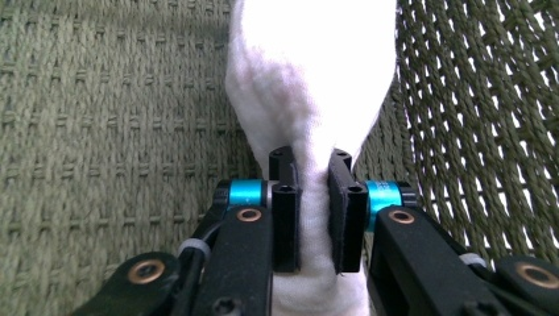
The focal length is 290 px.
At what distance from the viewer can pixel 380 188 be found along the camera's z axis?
0.082m

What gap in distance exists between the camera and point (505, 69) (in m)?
0.132

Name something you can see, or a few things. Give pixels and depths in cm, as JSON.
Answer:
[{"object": "white cloth", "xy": [310, 99], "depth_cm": 9.5}, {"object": "basket wall", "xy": [104, 119], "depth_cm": 13.8}]

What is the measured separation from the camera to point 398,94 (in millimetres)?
197

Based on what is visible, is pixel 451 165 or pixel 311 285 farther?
pixel 451 165

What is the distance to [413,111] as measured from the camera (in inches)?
7.33

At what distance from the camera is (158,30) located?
162 mm

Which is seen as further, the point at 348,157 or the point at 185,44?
the point at 185,44

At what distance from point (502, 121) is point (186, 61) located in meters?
0.163

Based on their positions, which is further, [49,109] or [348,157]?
[49,109]

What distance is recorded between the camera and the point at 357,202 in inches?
3.04

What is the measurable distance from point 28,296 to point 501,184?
0.207 m

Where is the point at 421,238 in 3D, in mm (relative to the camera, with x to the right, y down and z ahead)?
(31, 18, 63)

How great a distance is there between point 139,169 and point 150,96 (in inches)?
1.56

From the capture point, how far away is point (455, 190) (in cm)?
15.4

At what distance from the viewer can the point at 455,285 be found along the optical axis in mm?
51

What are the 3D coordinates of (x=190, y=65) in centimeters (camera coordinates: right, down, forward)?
(-5.0, -5.2, 16.1)

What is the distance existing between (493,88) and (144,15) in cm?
18.8
